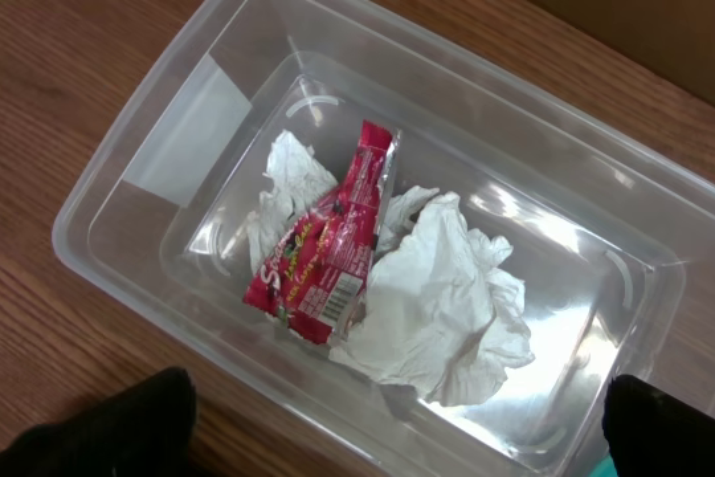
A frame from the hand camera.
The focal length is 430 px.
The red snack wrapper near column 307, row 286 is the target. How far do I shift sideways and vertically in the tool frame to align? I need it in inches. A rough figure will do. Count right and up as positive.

-2, -3

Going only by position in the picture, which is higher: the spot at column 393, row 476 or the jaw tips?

the jaw tips

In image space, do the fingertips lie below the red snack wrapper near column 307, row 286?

yes

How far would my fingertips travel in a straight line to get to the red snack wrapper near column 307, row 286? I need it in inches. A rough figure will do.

7

